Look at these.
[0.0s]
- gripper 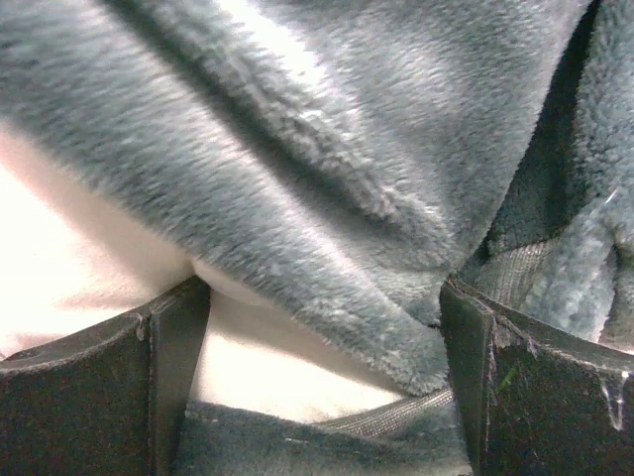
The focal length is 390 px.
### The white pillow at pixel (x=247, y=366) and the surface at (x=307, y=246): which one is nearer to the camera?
surface at (x=307, y=246)

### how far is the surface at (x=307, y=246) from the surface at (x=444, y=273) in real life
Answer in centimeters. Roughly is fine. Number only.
5

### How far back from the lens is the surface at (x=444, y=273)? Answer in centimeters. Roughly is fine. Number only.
12

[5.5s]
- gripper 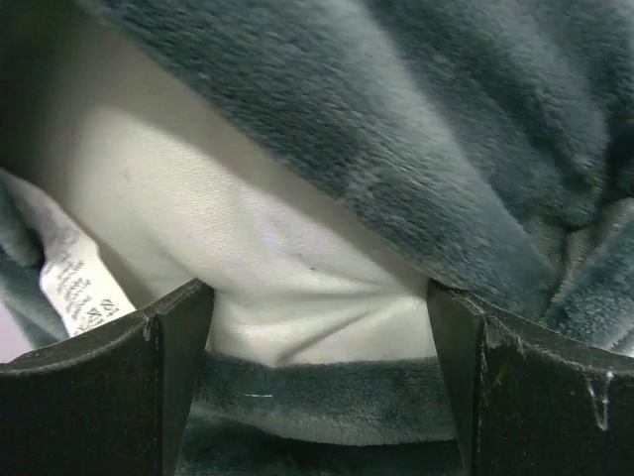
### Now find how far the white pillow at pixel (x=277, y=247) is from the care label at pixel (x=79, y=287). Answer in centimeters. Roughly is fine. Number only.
7

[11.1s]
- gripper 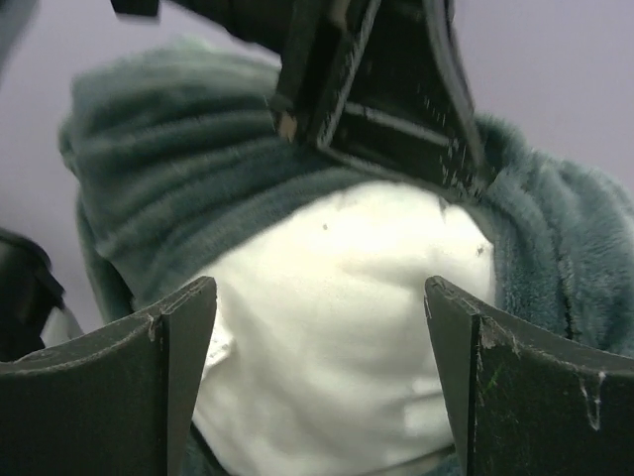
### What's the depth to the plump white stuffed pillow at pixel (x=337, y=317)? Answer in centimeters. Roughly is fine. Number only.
16

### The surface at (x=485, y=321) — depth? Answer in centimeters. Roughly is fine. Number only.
10

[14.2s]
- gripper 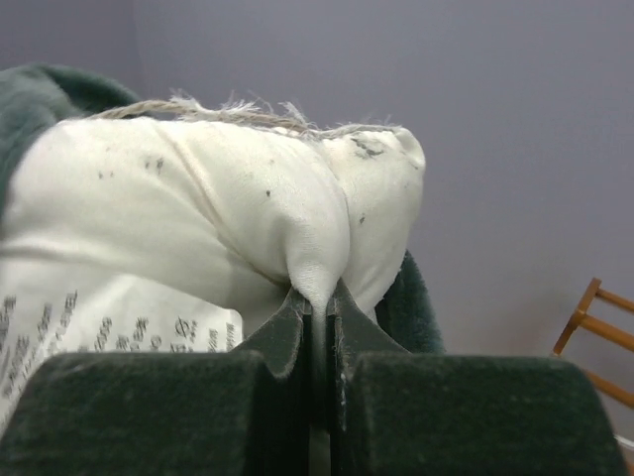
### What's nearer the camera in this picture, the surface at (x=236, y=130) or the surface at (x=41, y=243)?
surface at (x=41, y=243)

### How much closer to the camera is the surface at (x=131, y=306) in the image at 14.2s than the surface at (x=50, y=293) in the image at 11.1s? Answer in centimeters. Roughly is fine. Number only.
19

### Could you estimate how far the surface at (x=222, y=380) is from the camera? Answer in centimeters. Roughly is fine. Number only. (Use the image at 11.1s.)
18

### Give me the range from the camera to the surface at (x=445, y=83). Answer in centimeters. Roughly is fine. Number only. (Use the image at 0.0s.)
9

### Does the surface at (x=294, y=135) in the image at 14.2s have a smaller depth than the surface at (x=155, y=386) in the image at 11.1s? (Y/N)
N

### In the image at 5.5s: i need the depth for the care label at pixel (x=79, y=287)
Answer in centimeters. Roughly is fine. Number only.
13

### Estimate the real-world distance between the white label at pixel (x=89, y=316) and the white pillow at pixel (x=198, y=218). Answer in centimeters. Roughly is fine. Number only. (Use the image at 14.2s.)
4

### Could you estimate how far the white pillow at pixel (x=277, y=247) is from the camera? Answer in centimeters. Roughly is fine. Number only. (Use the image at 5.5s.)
13

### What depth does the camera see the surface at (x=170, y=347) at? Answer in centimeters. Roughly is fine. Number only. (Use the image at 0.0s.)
11

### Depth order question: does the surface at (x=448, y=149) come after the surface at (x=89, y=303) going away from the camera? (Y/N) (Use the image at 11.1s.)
N

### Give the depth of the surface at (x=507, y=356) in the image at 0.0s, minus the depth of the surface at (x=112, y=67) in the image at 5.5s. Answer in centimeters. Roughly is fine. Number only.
-2

